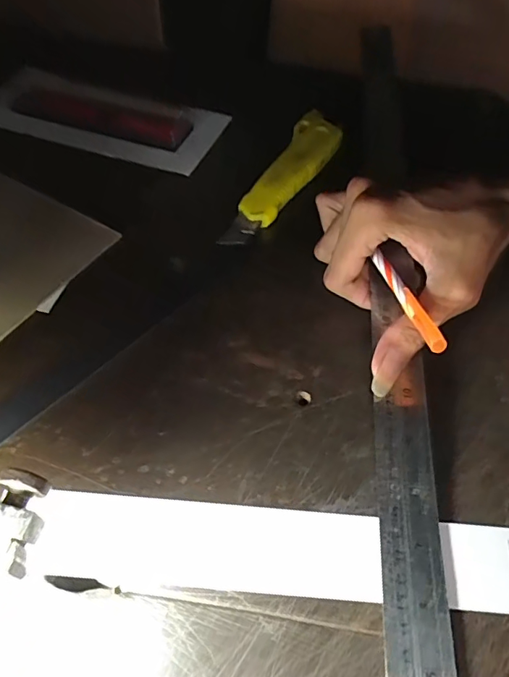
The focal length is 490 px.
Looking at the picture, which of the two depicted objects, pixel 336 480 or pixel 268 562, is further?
pixel 336 480

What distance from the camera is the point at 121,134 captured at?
1.407 ft

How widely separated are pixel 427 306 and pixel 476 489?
0.319 ft

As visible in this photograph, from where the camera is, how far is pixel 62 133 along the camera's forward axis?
42.9cm

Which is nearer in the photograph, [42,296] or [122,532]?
[122,532]

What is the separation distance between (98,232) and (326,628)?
28.4 centimetres

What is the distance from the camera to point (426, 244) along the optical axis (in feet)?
0.863

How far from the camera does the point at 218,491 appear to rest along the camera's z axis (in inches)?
9.51

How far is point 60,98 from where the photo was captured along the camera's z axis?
451 mm

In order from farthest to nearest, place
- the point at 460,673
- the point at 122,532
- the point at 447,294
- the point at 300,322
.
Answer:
the point at 300,322 > the point at 447,294 > the point at 122,532 > the point at 460,673

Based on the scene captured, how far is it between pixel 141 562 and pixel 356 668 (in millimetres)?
104

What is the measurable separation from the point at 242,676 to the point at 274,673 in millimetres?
13

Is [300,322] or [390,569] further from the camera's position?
[300,322]

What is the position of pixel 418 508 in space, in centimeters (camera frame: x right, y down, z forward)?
(8.0, 8.3, 23.4)

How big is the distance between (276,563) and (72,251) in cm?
24.6

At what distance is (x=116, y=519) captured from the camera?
0.235 m

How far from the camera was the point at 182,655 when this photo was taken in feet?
0.662

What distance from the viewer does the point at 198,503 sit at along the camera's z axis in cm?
23.8

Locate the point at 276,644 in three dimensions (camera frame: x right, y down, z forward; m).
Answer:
(0.009, 0.129, 0.203)

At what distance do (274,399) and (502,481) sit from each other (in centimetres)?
12.6

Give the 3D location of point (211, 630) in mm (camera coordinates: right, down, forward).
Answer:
(-18, 125, 207)

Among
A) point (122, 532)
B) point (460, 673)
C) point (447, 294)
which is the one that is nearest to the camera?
point (460, 673)

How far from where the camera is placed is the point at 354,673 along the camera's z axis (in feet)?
0.647
